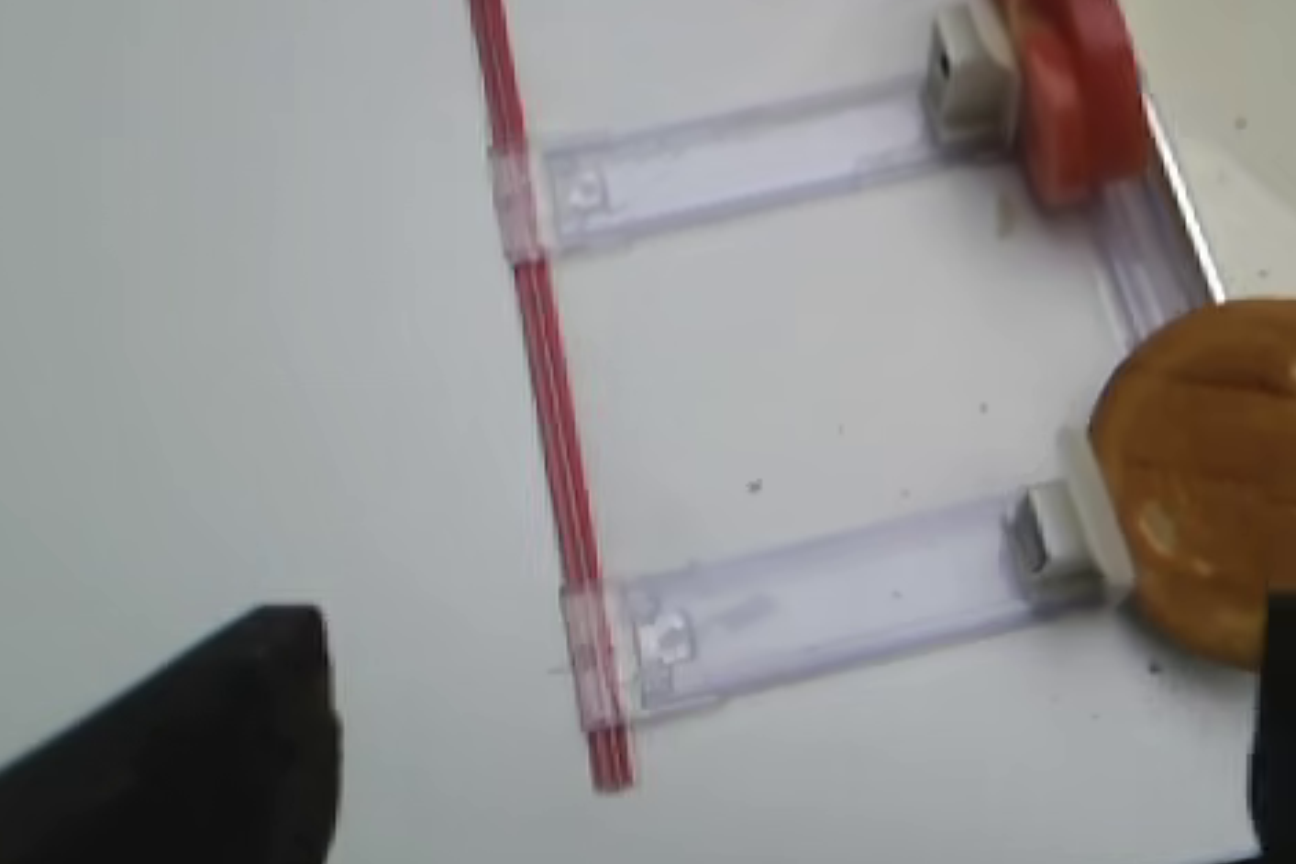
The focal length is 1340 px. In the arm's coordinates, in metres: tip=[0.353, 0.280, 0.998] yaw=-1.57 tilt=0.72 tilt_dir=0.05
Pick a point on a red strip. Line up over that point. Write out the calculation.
Red strip: pixel (609, 747)
Where the gripper would land: (819, 808)
Gap right in the picture ≈ -0.054 m
Gap up in the picture ≈ 0.016 m
Picture right, in the arm's axes = (cos(yaw), sin(yaw)) = (cos(-1.57), sin(-1.57)) = (0.001, -1.000)
Picture up, in the arm's axes = (-sin(yaw), cos(yaw)) = (1.000, 0.001)
Move = gap right × picture right + gap up × picture up = -0.054 × (0.001, -1.000) + 0.016 × (1.000, 0.001) = (0.016, 0.054) m
New position = tip + move = (0.353, 0.280) + (0.016, 0.054) = (0.369, 0.334) m
Distance to move = √(0.016² + 0.054²) = 0.056 m
Already lined up (within 0.02 m)? 0.056 ≥ 0.02, so no
